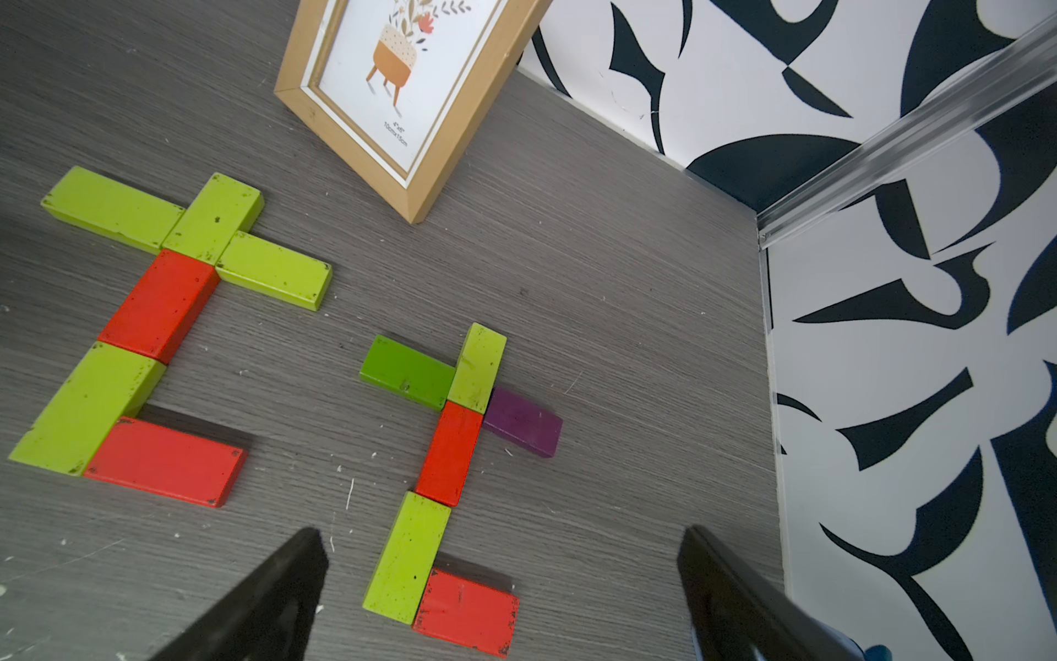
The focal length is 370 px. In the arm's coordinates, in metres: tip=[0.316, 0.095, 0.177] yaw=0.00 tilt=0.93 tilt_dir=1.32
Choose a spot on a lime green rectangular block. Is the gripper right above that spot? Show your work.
Lime green rectangular block: pixel (405, 563)
Spot straight below the gripper: (430, 525)
Error right in the image ≈ -0.013 m
Error up in the image ≈ -0.018 m
Image right, in the arm's axes = (cos(yaw), sin(yaw)) = (cos(0.00), sin(0.00)) = (1.000, 0.000)
Image up, in the arm's axes = (-sin(yaw), cos(yaw)) = (0.000, 1.000)
Move = error right × image right + error up × image up = -0.013 × (1.000, 0.000) + (-0.018) × (0.000, 1.000) = (-0.013, -0.018) m
Goal = tip + move = (0.316, 0.095) + (-0.013, -0.018) = (0.303, 0.077) m
Length of the move = √((-0.013)² + (-0.018)²) = 0.022 m
Lined up (within 0.02 m)? 0.022 ≥ 0.02, so no
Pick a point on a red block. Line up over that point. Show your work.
Red block: pixel (148, 458)
Spot straight below the gripper: (430, 525)
Error right in the image ≈ -0.149 m
Error up in the image ≈ 0.029 m
Image right, in the arm's axes = (cos(yaw), sin(yaw)) = (cos(0.00), sin(0.00)) = (1.000, 0.000)
Image up, in the arm's axes = (-sin(yaw), cos(yaw)) = (0.000, 1.000)
Move = error right × image right + error up × image up = -0.149 × (1.000, 0.000) + 0.029 × (0.000, 1.000) = (-0.149, 0.029) m
Goal = tip + move = (0.316, 0.095) + (-0.149, 0.029) = (0.167, 0.124) m
Length of the move = √((-0.149)² + 0.029²) = 0.152 m
Lined up already (within 0.02 m)? 0.152 ≥ 0.02, so no
